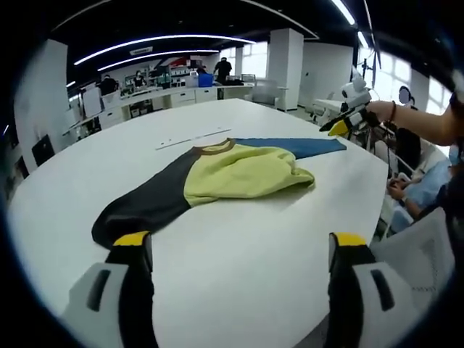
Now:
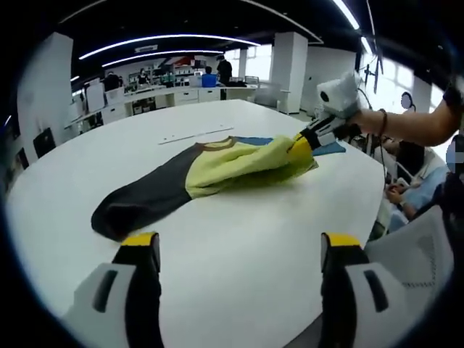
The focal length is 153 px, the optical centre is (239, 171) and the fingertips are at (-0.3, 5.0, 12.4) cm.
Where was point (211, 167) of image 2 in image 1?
[209, 172]
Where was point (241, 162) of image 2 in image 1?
[240, 166]
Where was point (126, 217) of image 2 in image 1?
[125, 229]
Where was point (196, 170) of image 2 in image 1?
[195, 177]
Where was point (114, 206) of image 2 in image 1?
[113, 219]
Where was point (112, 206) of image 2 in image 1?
[111, 220]
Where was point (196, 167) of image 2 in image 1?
[194, 173]
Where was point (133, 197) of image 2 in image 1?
[131, 207]
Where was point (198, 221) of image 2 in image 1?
[198, 230]
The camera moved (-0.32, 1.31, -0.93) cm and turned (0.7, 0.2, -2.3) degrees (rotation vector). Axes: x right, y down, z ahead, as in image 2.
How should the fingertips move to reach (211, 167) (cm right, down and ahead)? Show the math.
Same point in image 1: (209, 172)
Lens distortion: small
Corrected for the turn = (209, 172) rotated by (-0.7, -0.2, 2.3) degrees = (208, 173)
Disparity in y = 173 - 167 = 6 px, too small to triangulate
Estimated depth ≈ 35.5 cm
Right of the camera ≈ -6.5 cm
Down from the camera ≈ -1.1 cm
Offset = (right, down, depth) - fingertips = (-6.5, -1.1, 35.5) - (-0.3, 5.0, 12.4) = (-6.2, -6.1, 23.1) cm
If I closed now, would that point be between the fingertips? no
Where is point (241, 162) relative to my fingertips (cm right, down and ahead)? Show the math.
Same point in image 1: (240, 166)
Lens distortion: small
Corrected for the turn = (240, 166) rotated by (-0.7, -0.2, 2.3) degrees = (240, 168)
Disparity in y = 168 - 162 = 6 px, too small to triangulate
Estimated depth ≈ 32.7 cm
Right of the camera ≈ 0.6 cm
Down from the camera ≈ -1.9 cm
Offset = (right, down, depth) - fingertips = (0.6, -1.9, 32.7) - (-0.3, 5.0, 12.4) = (0.9, -6.9, 20.3) cm
If I closed now, would that point be between the fingertips? no
